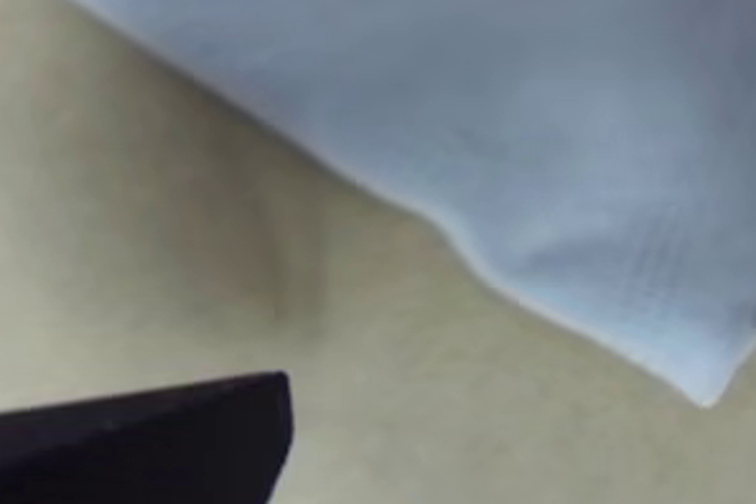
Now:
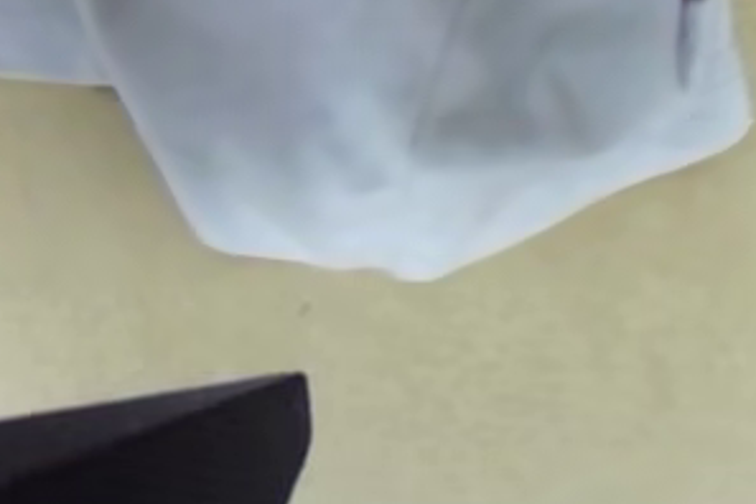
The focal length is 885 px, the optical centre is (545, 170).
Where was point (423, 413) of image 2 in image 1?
[647, 276]
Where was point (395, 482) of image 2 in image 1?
[587, 339]
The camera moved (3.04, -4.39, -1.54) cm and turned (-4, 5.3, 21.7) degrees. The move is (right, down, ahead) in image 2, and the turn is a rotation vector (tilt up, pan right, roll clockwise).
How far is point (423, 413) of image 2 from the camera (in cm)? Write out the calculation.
Match in image 1: (647, 276)
Lens distortion: too large to triangulate
Depth ≈ 16.3 cm
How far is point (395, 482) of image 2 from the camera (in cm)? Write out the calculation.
Match in image 1: (587, 339)
Lens distortion: too large to triangulate
Depth ≈ 16.0 cm
